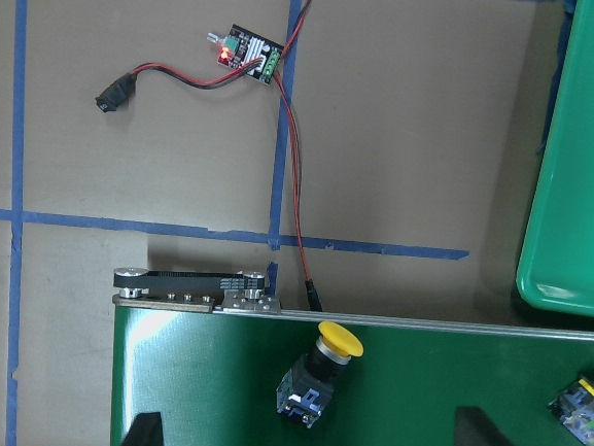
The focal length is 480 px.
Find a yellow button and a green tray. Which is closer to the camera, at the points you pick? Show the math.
Yellow button: pixel (339, 339), depth ≈ 35.6 cm
Green tray: pixel (556, 265), depth ≈ 45.0 cm
Compare the depths: 35.6 < 45.0
Closer to the camera: yellow button
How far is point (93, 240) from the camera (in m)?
0.445
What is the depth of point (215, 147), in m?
0.436
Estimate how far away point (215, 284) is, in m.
0.400
